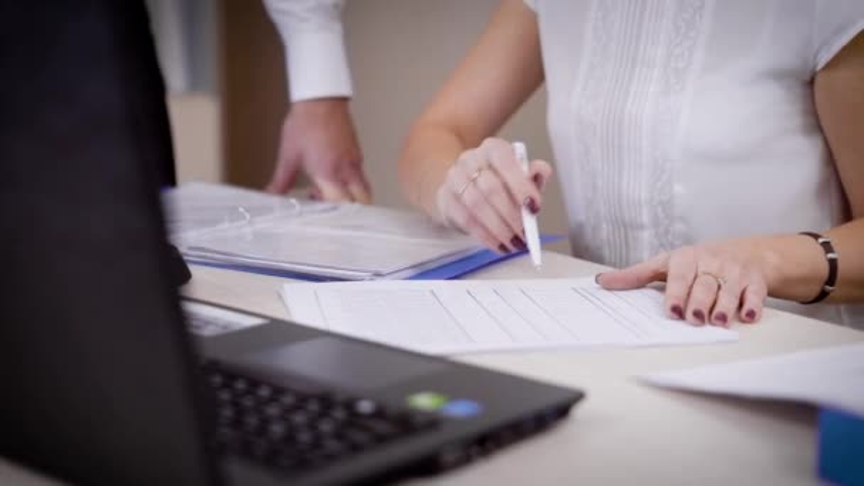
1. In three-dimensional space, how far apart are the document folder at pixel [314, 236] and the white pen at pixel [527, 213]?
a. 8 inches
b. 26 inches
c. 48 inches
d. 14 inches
a.
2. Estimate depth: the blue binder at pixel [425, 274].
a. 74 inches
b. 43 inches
b.
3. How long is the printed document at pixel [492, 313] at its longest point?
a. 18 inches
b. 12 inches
b.
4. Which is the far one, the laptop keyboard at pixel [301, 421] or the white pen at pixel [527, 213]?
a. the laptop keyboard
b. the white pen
b.
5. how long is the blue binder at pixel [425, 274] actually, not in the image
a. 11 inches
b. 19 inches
a.
